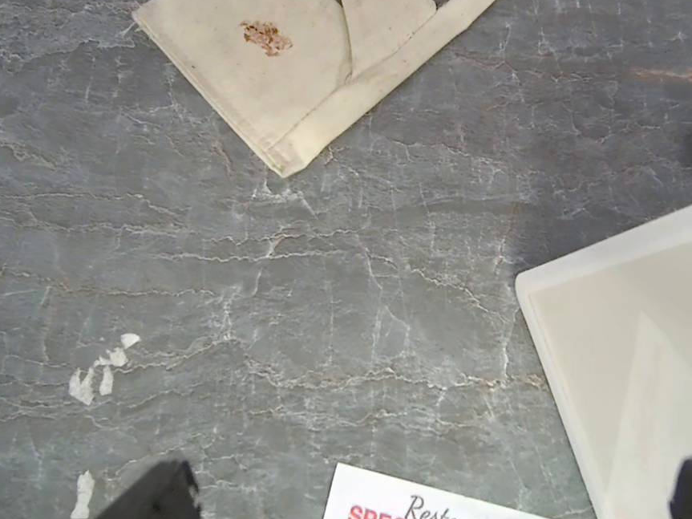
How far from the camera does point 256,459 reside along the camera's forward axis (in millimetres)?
290

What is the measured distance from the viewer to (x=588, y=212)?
0.29 metres

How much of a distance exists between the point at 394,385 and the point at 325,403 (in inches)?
1.43

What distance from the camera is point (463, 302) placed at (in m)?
0.29

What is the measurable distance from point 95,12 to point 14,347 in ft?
0.58

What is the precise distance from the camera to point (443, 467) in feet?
0.93

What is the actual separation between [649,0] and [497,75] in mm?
115

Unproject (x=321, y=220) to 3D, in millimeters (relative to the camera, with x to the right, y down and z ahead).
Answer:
(-12, -21, 302)

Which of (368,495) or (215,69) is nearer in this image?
(368,495)

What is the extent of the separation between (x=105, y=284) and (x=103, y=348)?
0.03 meters

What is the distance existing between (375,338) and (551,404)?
9.8 cm

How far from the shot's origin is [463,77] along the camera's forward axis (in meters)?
0.31

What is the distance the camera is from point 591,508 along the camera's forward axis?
277 millimetres

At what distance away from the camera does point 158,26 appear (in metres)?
0.31

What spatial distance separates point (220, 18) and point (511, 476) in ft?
0.93

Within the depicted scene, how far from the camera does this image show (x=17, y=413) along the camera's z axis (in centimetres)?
30.0

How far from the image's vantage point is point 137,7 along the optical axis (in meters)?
0.32

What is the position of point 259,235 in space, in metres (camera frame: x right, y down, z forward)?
(-0.045, -0.014, 0.303)

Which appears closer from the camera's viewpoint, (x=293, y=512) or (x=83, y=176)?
(x=293, y=512)

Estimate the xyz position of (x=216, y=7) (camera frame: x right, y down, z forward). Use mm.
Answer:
(-73, -138, 313)
